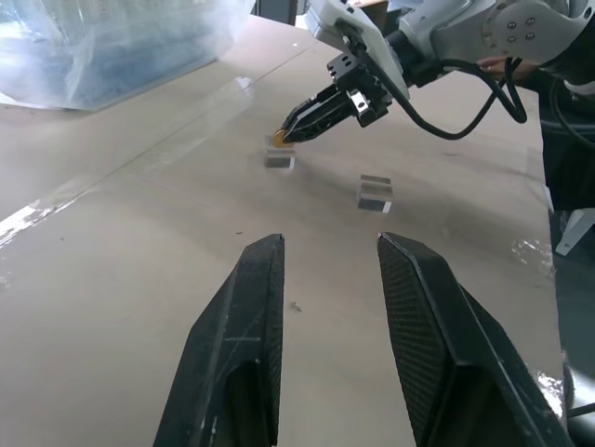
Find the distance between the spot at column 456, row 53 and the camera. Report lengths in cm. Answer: 30.2
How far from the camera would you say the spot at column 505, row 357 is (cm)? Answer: 6.2
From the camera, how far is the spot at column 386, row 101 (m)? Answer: 0.313
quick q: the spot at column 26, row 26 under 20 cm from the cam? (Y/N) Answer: N.
